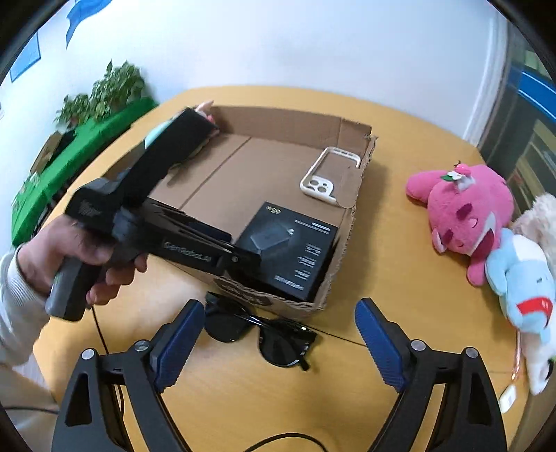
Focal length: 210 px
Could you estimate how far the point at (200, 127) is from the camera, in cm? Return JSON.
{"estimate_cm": 13.5}
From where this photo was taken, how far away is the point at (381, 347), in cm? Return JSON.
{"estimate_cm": 8.0}
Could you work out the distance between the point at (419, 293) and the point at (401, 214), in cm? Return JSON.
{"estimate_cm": 14.4}
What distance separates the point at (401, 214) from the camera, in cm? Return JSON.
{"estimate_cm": 32.5}
